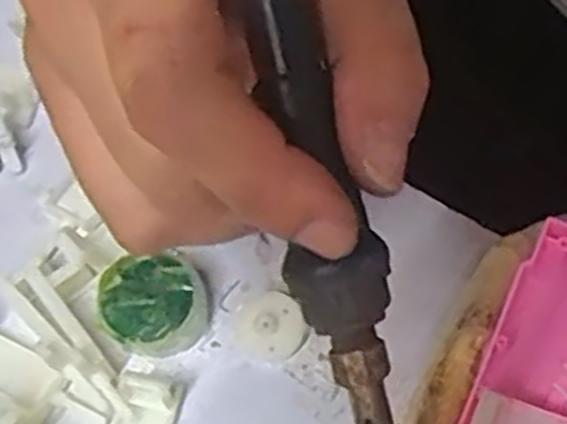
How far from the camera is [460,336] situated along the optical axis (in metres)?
0.23

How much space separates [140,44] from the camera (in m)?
0.16

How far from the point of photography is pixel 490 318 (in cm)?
23.6

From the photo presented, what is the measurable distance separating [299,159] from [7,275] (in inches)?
7.12

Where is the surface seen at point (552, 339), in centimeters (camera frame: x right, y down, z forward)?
(7.8, 3.7, 23.9)

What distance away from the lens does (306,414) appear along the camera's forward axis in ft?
0.90

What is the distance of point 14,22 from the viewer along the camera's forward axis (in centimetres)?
36.6

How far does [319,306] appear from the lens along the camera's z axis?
18.2cm

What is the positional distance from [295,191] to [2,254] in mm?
184

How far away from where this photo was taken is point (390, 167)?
180 mm

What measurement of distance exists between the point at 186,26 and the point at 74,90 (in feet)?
0.15

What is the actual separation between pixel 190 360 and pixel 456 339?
9.7cm

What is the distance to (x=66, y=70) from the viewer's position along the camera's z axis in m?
0.20

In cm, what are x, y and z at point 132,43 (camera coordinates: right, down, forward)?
(-2.6, -2.9, 16.4)

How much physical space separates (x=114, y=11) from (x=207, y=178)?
34 mm

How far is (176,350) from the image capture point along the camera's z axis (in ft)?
0.96

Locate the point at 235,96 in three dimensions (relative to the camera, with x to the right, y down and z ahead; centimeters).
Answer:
(-0.8, -2.0, 16.3)
